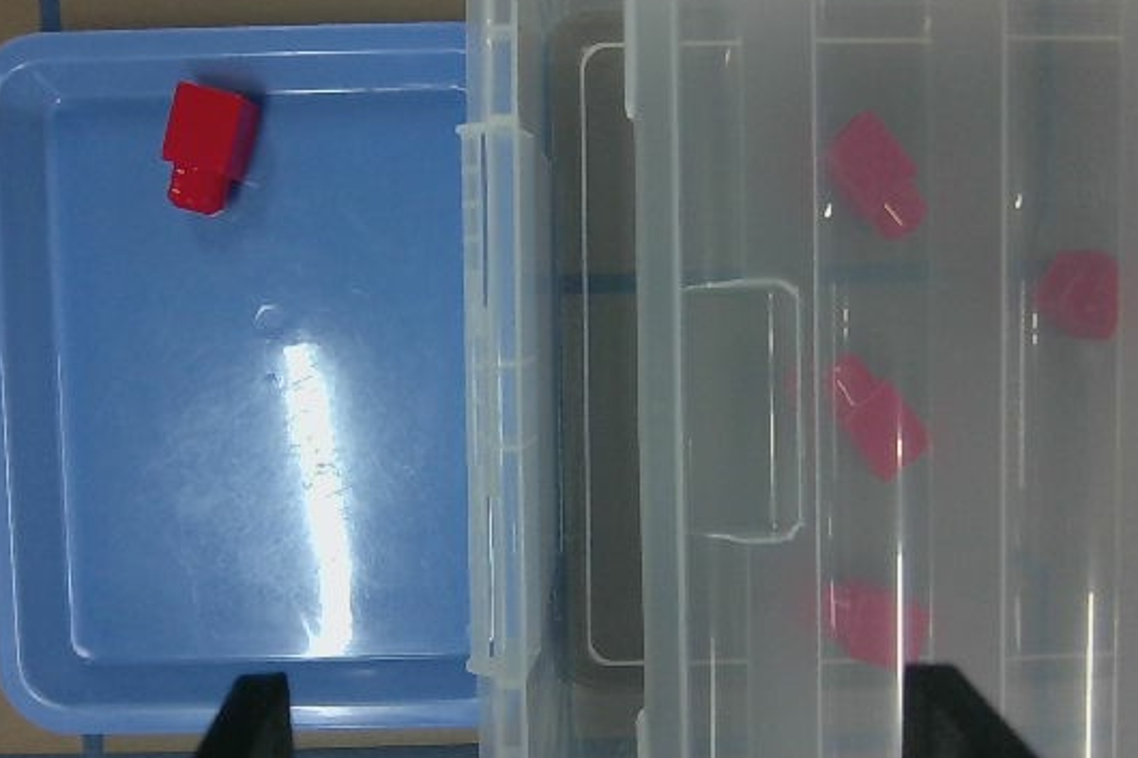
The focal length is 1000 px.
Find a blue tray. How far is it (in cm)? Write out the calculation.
Location: (222, 398)
Opposite edges: (214, 31), (227, 683)
Apparent size = √((227 − 214)² + (683 − 31)²) = 652 px
Physical size ≈ 31.9 cm
Depth = focal length × physical size / apparent size = 1000 × 31.9 / 652 = 48.9 cm
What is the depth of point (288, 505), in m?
0.501
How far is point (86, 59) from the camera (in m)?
0.465
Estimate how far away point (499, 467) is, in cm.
32.7
